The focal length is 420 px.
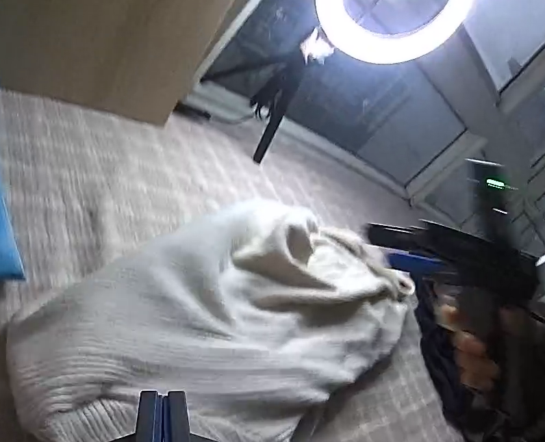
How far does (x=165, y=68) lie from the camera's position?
0.480 meters

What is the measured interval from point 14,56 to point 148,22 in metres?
0.152

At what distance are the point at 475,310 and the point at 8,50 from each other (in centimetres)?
48.5

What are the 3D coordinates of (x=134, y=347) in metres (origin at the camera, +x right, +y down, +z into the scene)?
(-0.065, 0.061, 0.188)

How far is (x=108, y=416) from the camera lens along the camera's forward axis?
6.26 inches

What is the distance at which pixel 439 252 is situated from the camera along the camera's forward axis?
0.326 meters

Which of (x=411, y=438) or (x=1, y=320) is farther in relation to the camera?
(x=411, y=438)

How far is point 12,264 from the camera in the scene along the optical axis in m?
0.216

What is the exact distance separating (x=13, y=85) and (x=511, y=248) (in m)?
0.482

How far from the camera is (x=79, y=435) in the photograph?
5.80 inches

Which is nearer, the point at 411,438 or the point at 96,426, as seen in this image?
the point at 96,426

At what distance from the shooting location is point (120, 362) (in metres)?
0.177

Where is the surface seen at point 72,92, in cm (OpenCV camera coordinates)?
(-21.4, -15.2, 42.1)

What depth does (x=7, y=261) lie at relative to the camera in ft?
0.702

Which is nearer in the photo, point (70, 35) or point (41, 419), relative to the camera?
point (41, 419)

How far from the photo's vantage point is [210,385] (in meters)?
0.206

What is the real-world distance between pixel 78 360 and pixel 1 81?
337 millimetres
